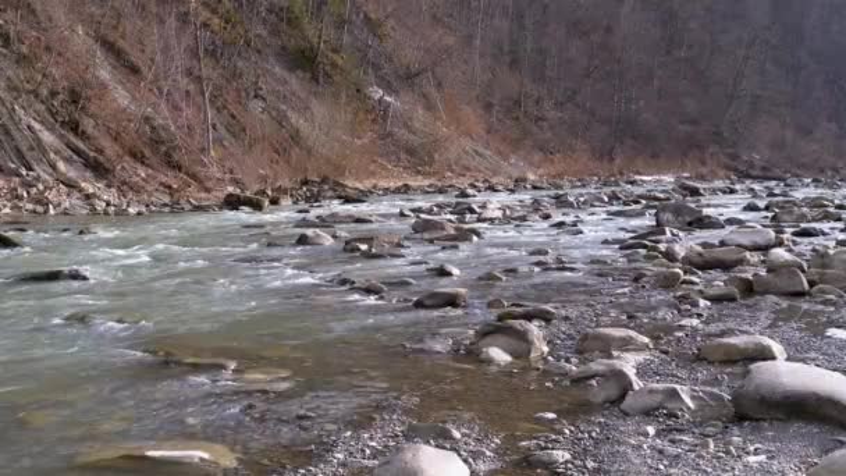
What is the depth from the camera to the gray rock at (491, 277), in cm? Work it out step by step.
Opposite edges: (476, 277), (506, 277)
Actual span across the line of sight ≈ 33.8 cm
Span in the image = 506 - 476 = 30 px
Focal length ≈ 850 px
Depth = focal length × actual span / span in the image = 850 × 33.8 / 30 = 957.7 cm
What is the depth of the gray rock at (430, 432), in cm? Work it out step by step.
Opposite edges: (405, 432), (459, 432)
Actual span across the line of sight ≈ 28.2 cm
Span in the image = 459 - 405 = 54 px
Depth = focal length × actual span / span in the image = 850 × 28.2 / 54 = 443.9 cm
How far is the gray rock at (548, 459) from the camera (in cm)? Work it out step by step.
Opposite edges: (526, 460), (571, 455)
Actual span across the line of sight ≈ 21.6 cm
Span in the image = √((571 - 526)² + (460 - 455)²) = 45 px
Depth = focal length × actual span / span in the image = 850 × 21.6 / 45 = 408.0 cm
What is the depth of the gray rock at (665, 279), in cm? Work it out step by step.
Opposite edges: (651, 278), (684, 278)
Actual span across the line of sight ≈ 34.6 cm
Span in the image = 684 - 651 = 33 px
Depth = focal length × actual span / span in the image = 850 × 34.6 / 33 = 891.2 cm
